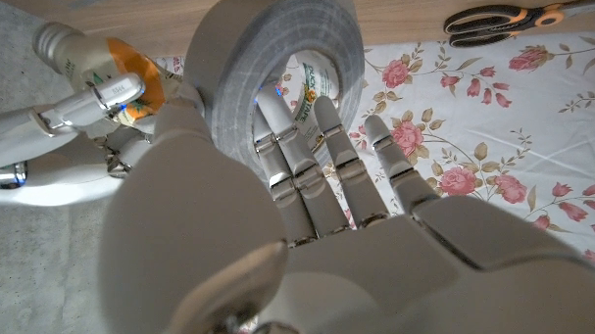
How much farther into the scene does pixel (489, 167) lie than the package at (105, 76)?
About 16.9 centimeters further away.

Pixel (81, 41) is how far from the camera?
18.3 centimeters.

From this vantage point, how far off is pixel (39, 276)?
Roughly 66.9 centimeters from the viewpoint.

